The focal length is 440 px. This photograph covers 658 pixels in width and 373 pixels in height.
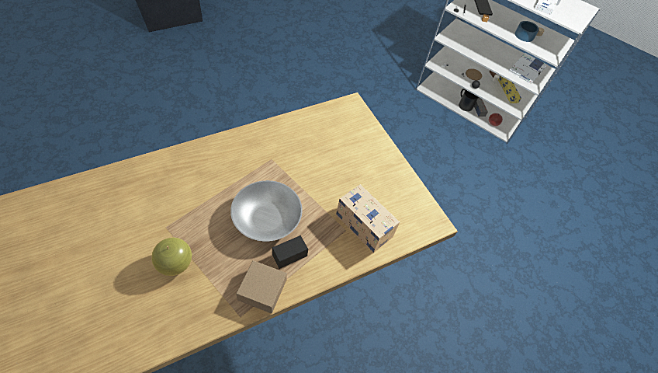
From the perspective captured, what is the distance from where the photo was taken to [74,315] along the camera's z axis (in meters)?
0.88

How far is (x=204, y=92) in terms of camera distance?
7.833 ft

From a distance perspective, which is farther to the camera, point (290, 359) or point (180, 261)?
point (290, 359)

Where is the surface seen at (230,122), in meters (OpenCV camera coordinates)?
(-0.518, -0.335, 2.287)

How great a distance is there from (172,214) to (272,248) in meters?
0.26

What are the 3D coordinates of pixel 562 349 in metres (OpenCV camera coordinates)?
(0.953, 0.662, 1.780)

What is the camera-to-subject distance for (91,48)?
2.50 meters

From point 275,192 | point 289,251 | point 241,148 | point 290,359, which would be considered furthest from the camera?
point 290,359

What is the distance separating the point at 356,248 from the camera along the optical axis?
1.03 metres

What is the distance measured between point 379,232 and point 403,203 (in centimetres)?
16.9

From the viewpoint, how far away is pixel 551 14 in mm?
1877

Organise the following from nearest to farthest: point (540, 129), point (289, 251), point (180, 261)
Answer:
point (180, 261), point (289, 251), point (540, 129)

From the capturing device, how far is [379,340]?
1726 mm

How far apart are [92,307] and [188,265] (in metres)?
0.20

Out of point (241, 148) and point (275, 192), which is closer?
point (275, 192)

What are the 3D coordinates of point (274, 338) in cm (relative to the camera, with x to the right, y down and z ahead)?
(-21.2, 58.7, 169.1)

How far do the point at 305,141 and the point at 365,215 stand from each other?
31.6 cm

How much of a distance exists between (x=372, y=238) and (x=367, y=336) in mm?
884

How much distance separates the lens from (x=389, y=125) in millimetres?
2387

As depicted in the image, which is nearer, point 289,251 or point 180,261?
point 180,261

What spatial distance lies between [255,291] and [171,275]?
184 mm

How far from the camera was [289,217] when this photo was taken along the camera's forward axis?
1.05 meters

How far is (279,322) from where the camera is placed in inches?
67.98
